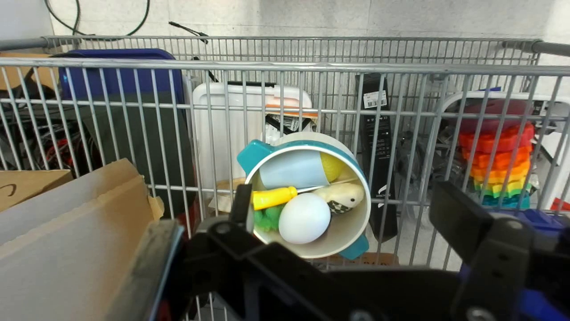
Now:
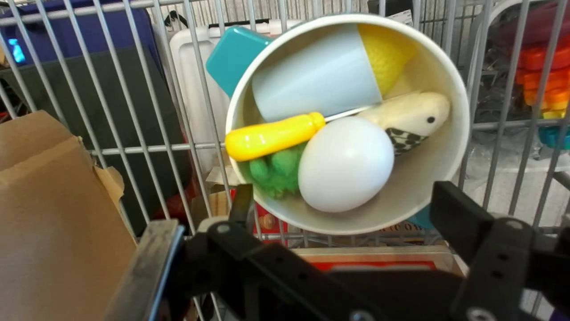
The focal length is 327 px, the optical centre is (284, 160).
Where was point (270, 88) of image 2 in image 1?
[269, 171]
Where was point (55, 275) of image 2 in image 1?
[116, 265]
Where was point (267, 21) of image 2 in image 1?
[273, 86]
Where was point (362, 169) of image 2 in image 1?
[312, 222]
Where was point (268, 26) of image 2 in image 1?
[273, 89]
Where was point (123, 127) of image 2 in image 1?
[154, 156]
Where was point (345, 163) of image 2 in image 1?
[304, 218]
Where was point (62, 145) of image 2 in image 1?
[132, 180]
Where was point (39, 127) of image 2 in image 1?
[123, 168]
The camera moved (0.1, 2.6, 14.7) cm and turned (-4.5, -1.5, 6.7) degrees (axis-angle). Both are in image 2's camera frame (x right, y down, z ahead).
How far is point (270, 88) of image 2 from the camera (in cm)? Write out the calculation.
Match in image 1: (269, 171)
Lens distortion: small
With the camera's turn undone = (269, 171) rotated by (4.5, 1.5, -6.7) degrees = (277, 147)
Shift in y = 147 - 88 = 59 px
Pixels from centre = 147 - 160 = -13 px
Depth = (focal length * move down - pixels from centre * move ahead) / shift = (327 * 2.6 - (-13) * 14.7) / 59 = (850.2 - (-191.1)) / 59 = 1041.3 / 59 = 17.6 cm
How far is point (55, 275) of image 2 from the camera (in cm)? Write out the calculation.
Match in image 1: (116, 265)
Lens distortion: small
With the camera's turn undone = (116, 265) rotated by (4.5, 1.5, -6.7) degrees = (142, 254)
Shift in x = 142 - 55 = 87 px
Pixels from centre = 142 - 284 = -142 px
Depth = (focal length * move right - pixels from centre * move ahead) / shift = (327 * 0.1 - (-142) * 14.7) / 87 = (32.7 - (-2087.4)) / 87 = 2120.1 / 87 = 24.4 cm
